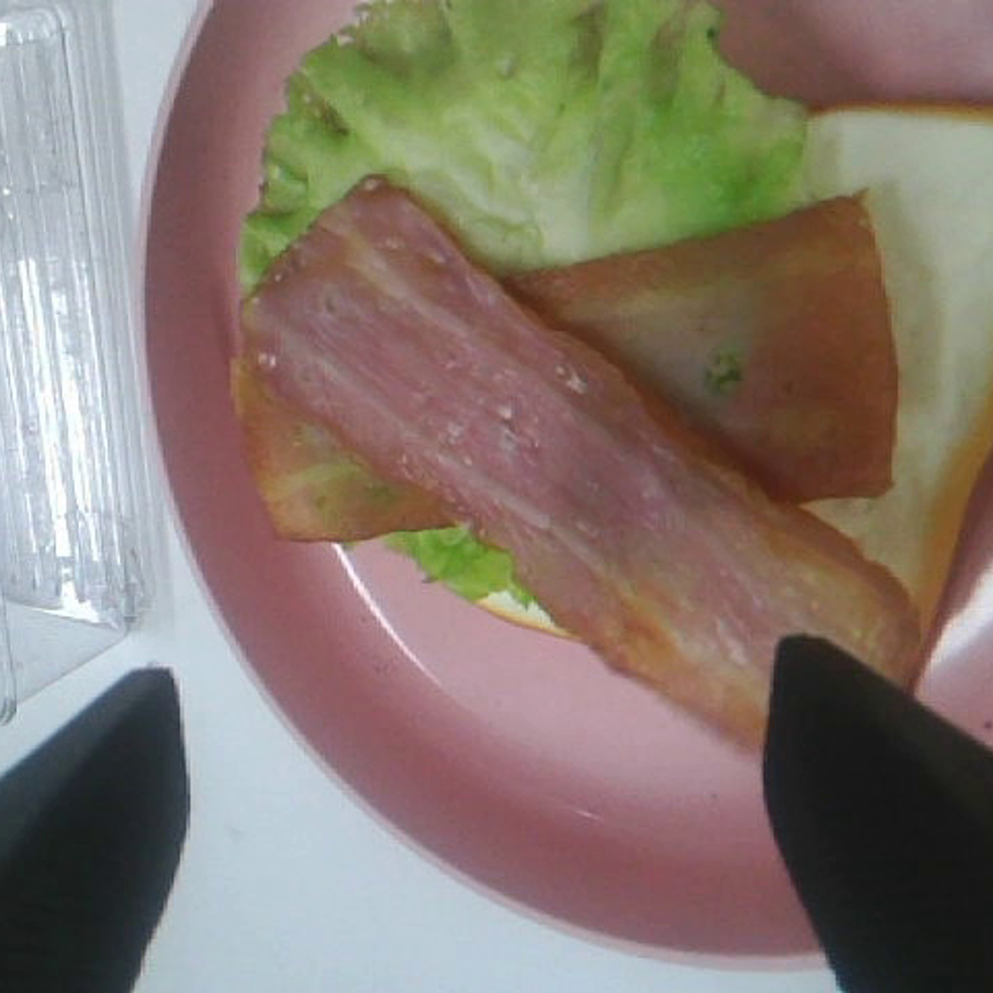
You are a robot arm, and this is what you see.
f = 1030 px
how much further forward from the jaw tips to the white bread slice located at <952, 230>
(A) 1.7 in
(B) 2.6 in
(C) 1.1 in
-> A
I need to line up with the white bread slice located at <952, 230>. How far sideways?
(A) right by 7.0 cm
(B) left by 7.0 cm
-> A
